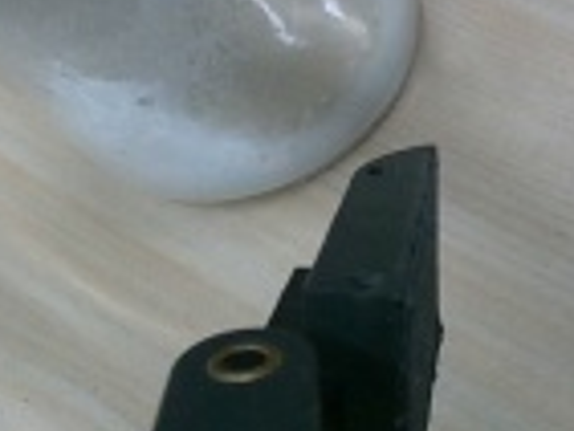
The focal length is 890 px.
**Question:** What's the depth to the point at (376,197)?
**Answer:** 9.1 cm from the camera.

**Question:** What's the depth to the point at (34,132)?
**Answer:** 20.5 cm from the camera.

**Question:** What's the depth to the point at (189,193)?
**Answer:** 17.8 cm from the camera.

**Question:** What's the depth to the point at (539,388)?
**Answer:** 15.3 cm from the camera.

**Question:** What's the depth to the point at (543,30)?
**Answer:** 17.8 cm from the camera.

